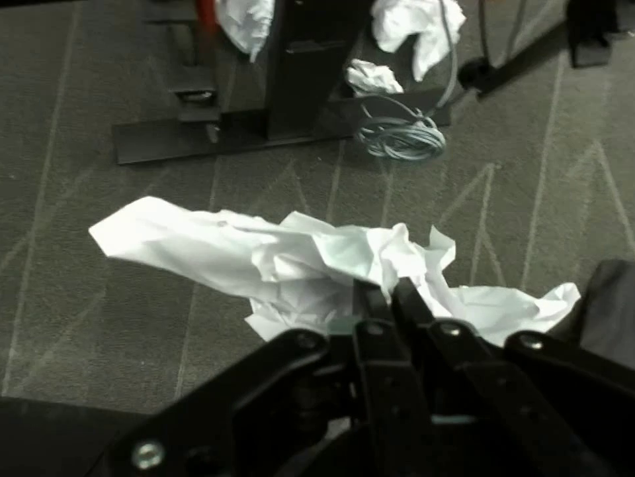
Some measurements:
**Question:** Please compute the straight-line distance between point (260, 149) and point (634, 290).
[A] 10.9 inches
[B] 21.7 inches
[C] 15.4 inches
[D] 30.6 inches
**Answer:** D

**Question:** How far away does point (140, 76) sit from the point where this was shot?
[A] 34.6 inches
[B] 18.1 inches
**Answer:** A

**Question:** From where the camera is, is point (256, 283) the more distant one compared to point (139, 69)?
[A] No
[B] Yes
**Answer:** A

**Question:** What distance separates point (634, 290) from the camera?
[A] 78.2 inches
[B] 321.2 inches
[C] 158.5 inches
[D] 38.6 inches
**Answer:** D

**Question:** Tell me the distance from the camera to point (206, 348).
[A] 35.0 inches
[B] 131.0 inches
[C] 67.7 inches
[D] 18.1 inches
**Answer:** A

**Question:** How far back from the lens is point (156, 285)?
[A] 16.9 inches
[B] 34.6 inches
**Answer:** B

**Question:** what is distance of point (260, 149) to the camera
[A] 35.3 inches
[B] 19.7 inches
[C] 11.0 inches
[D] 63.0 inches
**Answer:** A

